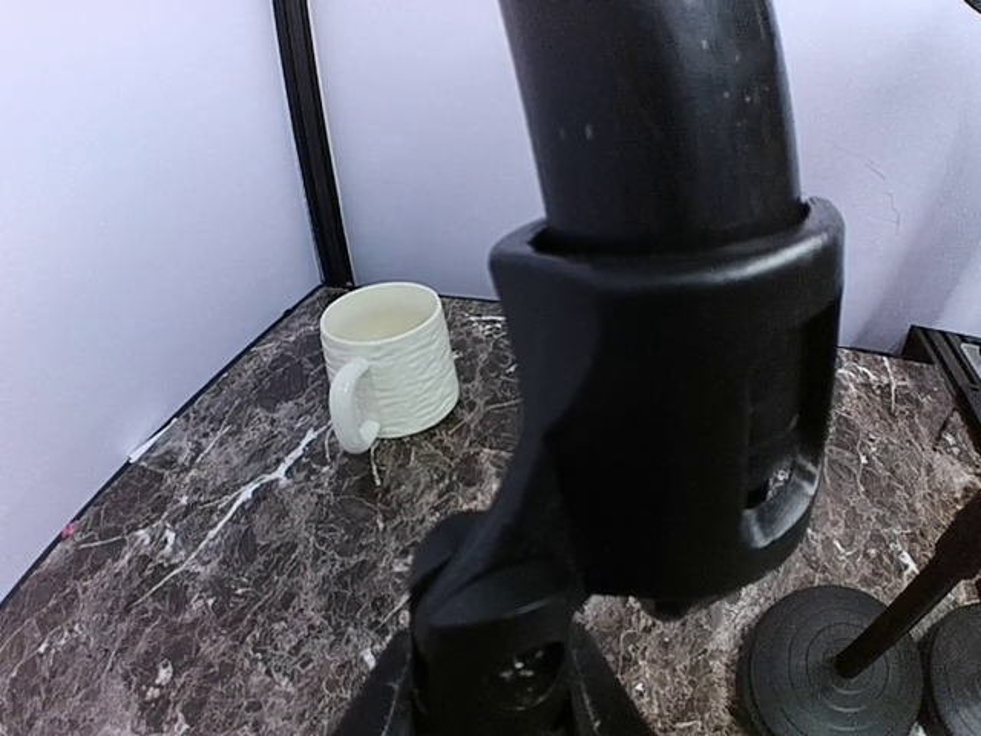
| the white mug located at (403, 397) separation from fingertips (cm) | 28.4 |
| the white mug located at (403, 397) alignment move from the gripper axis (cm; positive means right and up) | -5.6, -8.1 |
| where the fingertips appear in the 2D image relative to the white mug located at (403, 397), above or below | below |
